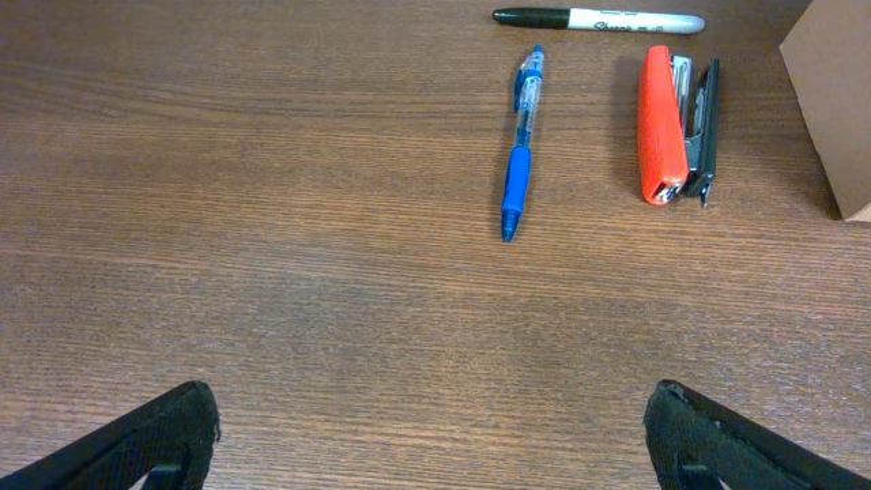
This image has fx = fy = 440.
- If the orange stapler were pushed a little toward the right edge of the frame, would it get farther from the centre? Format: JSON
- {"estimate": "yes"}
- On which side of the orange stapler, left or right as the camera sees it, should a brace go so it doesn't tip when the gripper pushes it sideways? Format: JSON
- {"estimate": "right"}
